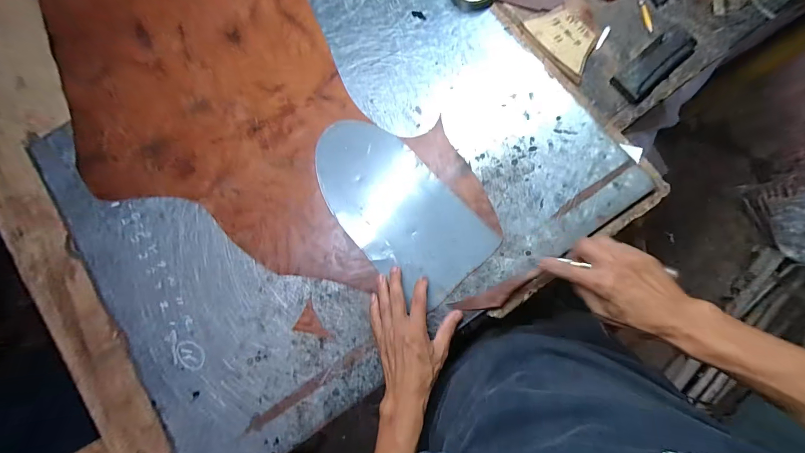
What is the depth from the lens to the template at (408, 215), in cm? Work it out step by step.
Edge pixels: (320, 136), (465, 278)
Real size across the line of sight: about 30.4 cm
Size in the image = sqrt((465 - 320)^2 + (278 - 136)^2) = 203 px
Focal length: about 340 px
Depth = focal length * real size / size in the image = 340 * 30.4 / 203 = 50.9 cm
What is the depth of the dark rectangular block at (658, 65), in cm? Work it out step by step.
Edge pixels: (621, 94), (687, 32)
Real size across the line of sight: about 14.7 cm
Size in the image = sqrt((687 - 621)^2 + (94 - 32)^2) = 91 px
Depth = focal length * real size / size in the image = 340 * 14.7 / 91 = 54.9 cm
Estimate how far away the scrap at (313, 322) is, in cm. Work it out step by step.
Edge pixels: (297, 319), (332, 337)
Real size across the line of sight: about 5.6 cm
Size in the image = sqrt((332 - 297)^2 + (337 - 319)^2) = 39 px
Depth = focal length * real size / size in the image = 340 * 5.6 / 39 = 48.8 cm
